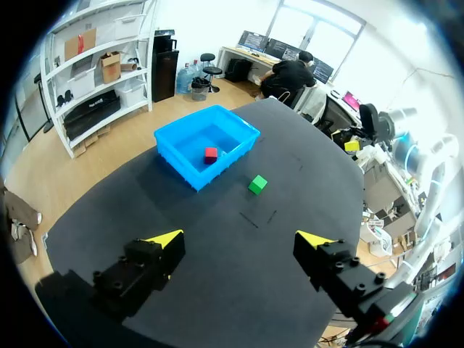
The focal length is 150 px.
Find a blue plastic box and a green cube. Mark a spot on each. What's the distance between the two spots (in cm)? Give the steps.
Blue plastic box: at (213, 127), depth ≈ 46.4 cm
Green cube: at (258, 183), depth ≈ 35.6 cm
Difference in the image plane ≈ 21.5 cm
Depth difference = 46.4 - 35.6 = 10.8 cm
Distance = √(difference in the image plane² + depth difference²) = √(21.5² + 10.8²) = 24.1 cm
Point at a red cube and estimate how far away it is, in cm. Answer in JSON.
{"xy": [210, 151], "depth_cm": 36.2}
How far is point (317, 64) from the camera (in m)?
1.768
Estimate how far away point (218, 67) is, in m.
2.205
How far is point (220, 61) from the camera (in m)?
2.111
